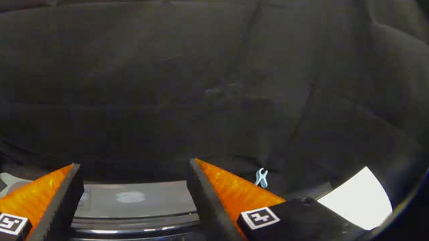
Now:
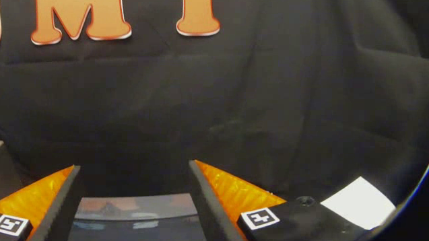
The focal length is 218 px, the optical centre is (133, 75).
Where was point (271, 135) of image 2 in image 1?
[274, 105]
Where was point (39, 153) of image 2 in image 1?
[13, 118]
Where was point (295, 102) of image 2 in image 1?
[302, 70]
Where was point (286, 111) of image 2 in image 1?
[292, 79]
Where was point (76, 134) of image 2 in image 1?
[50, 95]
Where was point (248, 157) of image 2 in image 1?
[247, 128]
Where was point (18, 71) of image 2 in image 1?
out of view
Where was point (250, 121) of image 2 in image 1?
[252, 86]
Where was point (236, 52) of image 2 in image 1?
[240, 3]
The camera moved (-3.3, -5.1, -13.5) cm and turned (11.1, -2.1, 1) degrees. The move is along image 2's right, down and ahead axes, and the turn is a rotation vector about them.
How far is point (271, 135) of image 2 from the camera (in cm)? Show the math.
In image 1: (274, 105)
Lens distortion: too large to triangulate
Depth by eye ≈ 81.9 cm
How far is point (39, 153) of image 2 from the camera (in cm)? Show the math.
In image 1: (13, 118)
Lens distortion: too large to triangulate
Depth by eye ≈ 92.6 cm
